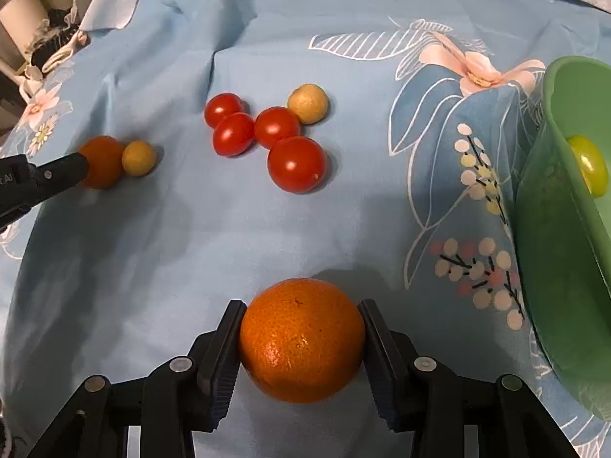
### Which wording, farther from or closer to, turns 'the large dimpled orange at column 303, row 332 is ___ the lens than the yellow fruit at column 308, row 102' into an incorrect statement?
farther from

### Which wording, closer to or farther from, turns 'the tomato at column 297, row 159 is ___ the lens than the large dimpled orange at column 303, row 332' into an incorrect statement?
closer to

